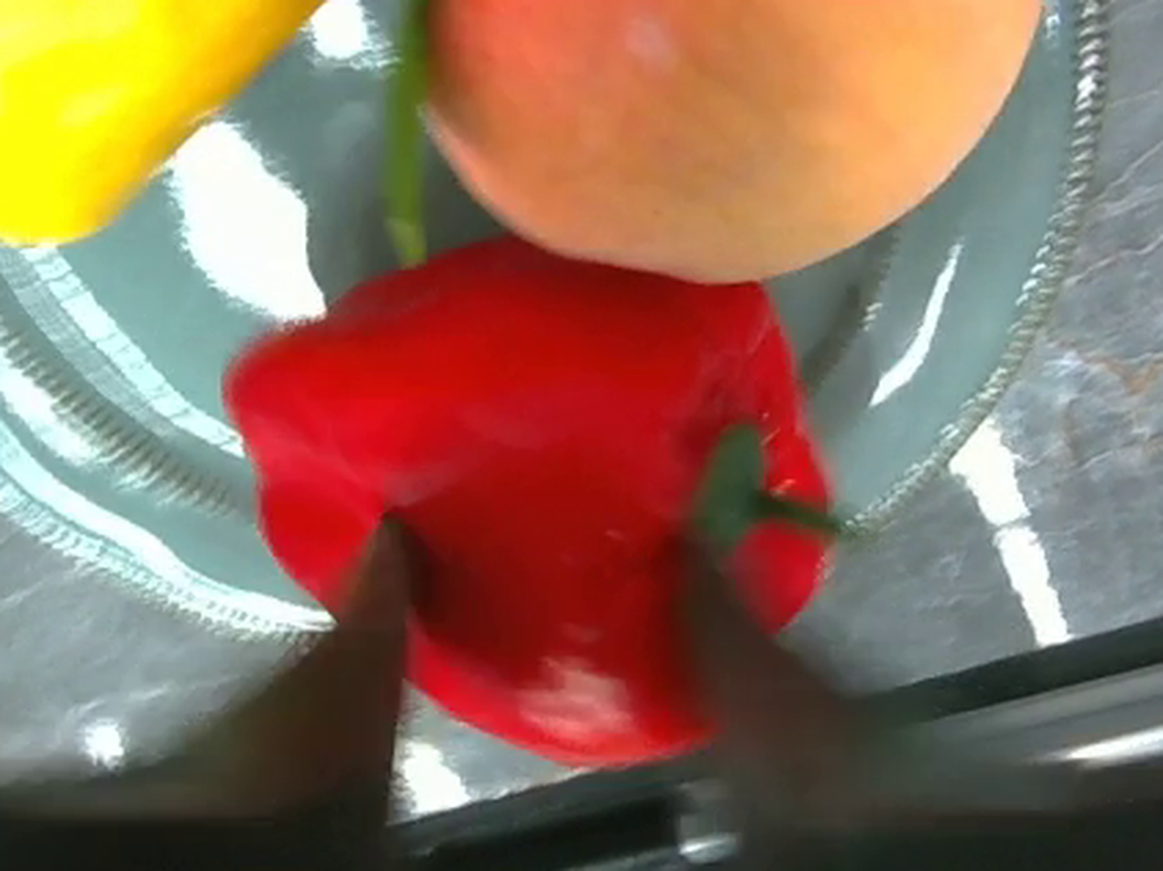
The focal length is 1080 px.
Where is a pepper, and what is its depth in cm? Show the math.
Pixel: (505, 395)
Opposite edges: (471, 245), (617, 763)
Span in pixels = √((617 - 471)² + (763 - 245)²) = 538 px
Real span ≈ 6.7 cm
Distance = focal length · real span / span in pixels = 1080 · 6.7 / 538 = 13.4 cm
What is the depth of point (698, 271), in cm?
12.3
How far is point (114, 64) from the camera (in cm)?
12.7
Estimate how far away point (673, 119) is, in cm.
10.6
